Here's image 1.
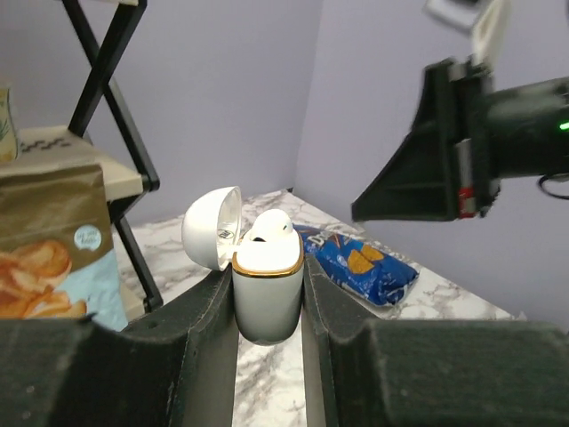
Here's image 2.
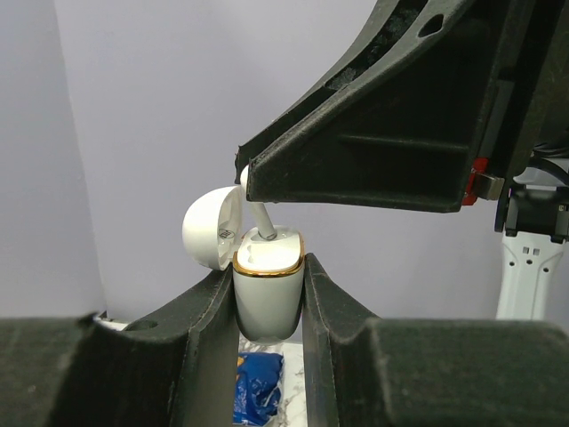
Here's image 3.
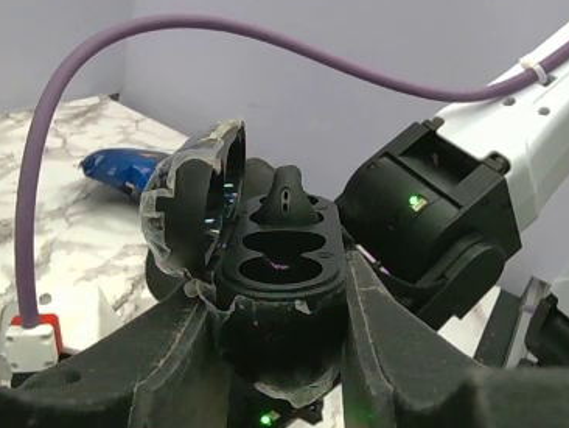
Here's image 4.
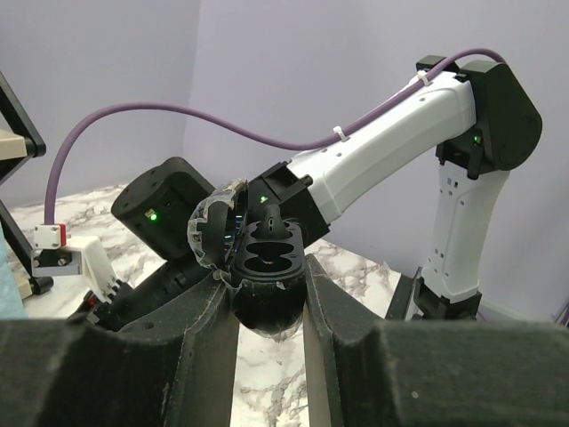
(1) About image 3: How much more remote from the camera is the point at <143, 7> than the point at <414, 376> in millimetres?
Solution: around 926 millimetres
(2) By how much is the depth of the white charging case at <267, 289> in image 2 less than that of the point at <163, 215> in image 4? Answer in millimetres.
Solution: 167 millimetres
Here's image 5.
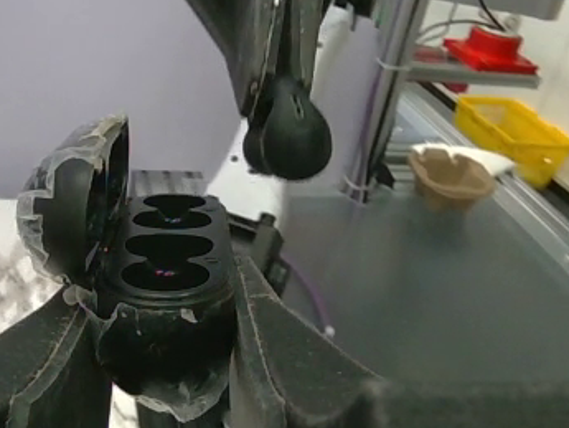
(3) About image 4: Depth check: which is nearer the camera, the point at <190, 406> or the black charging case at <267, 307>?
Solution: the point at <190, 406>
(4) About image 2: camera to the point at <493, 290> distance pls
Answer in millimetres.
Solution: around 666 millimetres
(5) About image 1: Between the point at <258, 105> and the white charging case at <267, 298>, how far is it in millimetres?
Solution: around 807 millimetres
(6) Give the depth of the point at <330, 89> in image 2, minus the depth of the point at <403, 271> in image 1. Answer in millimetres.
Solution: -541 millimetres
